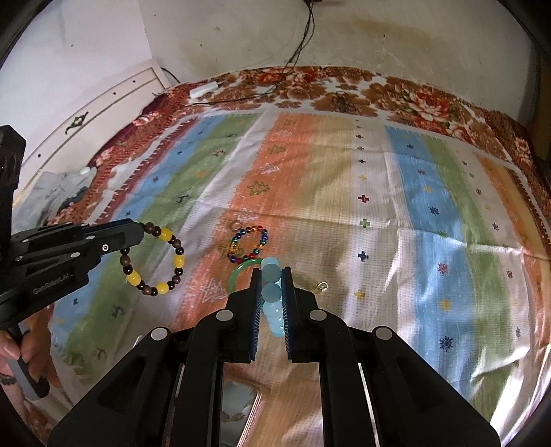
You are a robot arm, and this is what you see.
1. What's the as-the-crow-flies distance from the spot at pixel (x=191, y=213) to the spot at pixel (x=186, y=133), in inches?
Somewhere around 15.1 inches.
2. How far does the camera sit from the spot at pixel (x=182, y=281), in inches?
Depth: 11.0 inches.
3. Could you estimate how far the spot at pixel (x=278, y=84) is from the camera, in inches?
Estimated at 29.0 inches.
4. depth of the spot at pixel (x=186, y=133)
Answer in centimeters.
The spot at pixel (x=186, y=133) sits about 59.7 centimeters away.
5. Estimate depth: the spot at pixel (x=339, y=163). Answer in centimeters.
41.1 centimeters from the camera.
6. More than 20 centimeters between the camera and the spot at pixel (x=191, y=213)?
yes
